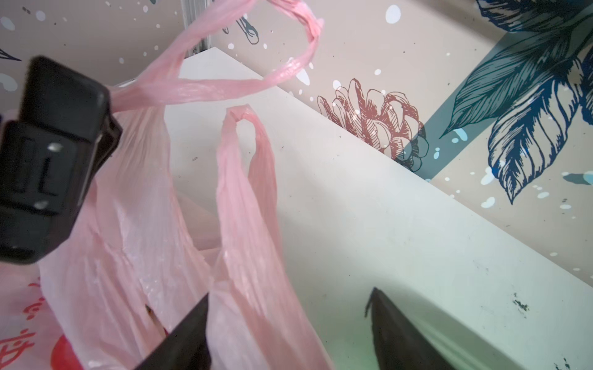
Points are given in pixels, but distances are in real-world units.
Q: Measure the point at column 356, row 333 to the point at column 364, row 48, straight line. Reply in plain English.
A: Somewhere around 17 inches.
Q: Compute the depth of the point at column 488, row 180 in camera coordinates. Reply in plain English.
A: The depth is 16 inches.
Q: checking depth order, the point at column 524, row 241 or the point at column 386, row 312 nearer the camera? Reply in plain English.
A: Closer: the point at column 386, row 312
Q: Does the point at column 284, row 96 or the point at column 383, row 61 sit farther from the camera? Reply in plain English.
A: Probably the point at column 284, row 96.
